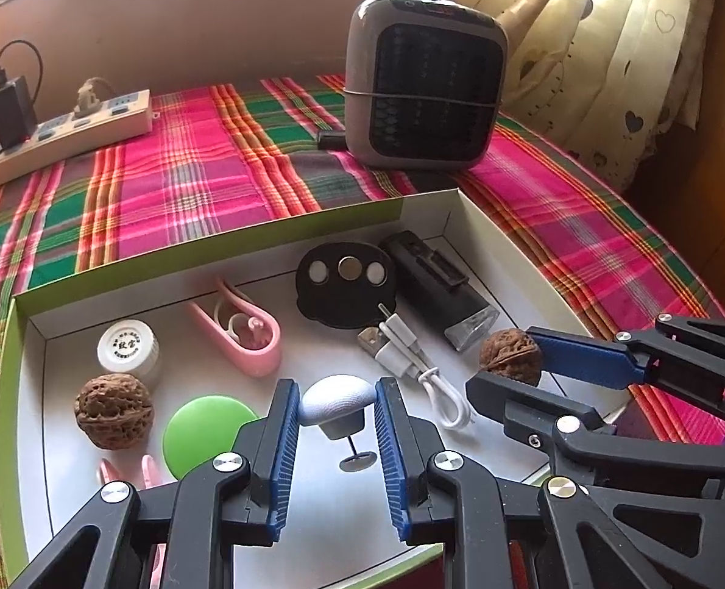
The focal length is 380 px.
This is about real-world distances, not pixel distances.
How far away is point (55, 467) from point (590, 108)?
835 millimetres

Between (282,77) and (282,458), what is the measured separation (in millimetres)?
481

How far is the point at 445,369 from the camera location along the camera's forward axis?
165 mm

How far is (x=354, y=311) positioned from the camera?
0.547ft

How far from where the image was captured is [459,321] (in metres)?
0.161

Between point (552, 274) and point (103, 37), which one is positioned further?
point (103, 37)

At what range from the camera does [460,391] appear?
0.159 metres

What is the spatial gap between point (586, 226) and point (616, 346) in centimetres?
19.6

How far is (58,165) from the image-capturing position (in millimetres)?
248

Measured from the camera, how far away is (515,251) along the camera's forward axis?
0.578ft

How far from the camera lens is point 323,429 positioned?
0.112 m

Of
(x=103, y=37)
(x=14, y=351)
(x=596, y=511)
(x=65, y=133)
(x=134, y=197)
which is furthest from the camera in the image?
(x=103, y=37)

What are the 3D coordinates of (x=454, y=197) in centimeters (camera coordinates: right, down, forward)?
(5.3, -5.5, 20.5)

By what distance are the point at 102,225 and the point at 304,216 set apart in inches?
5.68

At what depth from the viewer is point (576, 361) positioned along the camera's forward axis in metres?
0.133

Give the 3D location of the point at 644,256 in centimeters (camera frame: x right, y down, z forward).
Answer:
(25.1, -3.3, 26.4)

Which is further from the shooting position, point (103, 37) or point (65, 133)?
point (103, 37)

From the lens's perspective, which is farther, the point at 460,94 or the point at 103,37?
the point at 103,37

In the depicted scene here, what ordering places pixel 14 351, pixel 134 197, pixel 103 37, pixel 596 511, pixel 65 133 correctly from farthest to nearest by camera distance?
pixel 103 37 → pixel 65 133 → pixel 134 197 → pixel 14 351 → pixel 596 511

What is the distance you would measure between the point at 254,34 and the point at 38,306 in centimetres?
45.5

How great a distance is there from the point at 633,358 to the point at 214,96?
44.4 cm

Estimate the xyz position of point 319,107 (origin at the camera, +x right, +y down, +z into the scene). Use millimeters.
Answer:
(-42, -196, 357)

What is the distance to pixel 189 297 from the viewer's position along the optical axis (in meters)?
0.165
